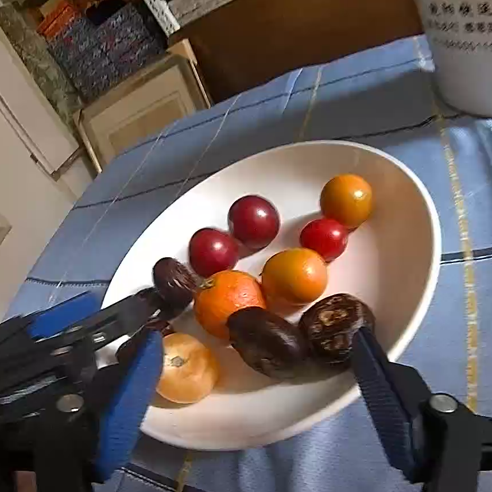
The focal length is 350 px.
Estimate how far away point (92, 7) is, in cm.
115.2
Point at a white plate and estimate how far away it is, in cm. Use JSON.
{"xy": [388, 264], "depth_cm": 20.8}
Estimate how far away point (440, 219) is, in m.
0.22
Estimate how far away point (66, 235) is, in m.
0.54
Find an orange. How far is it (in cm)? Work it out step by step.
Location: (229, 291)
Opposite edges: (199, 324), (253, 277)
Size in the image = sqrt((253 - 199)^2 + (324 - 277)^2) = 72 px
Physical size: about 4.4 cm
Distance = focal length * physical size / size in the image = 350 * 4.4 / 72 = 21.4 cm
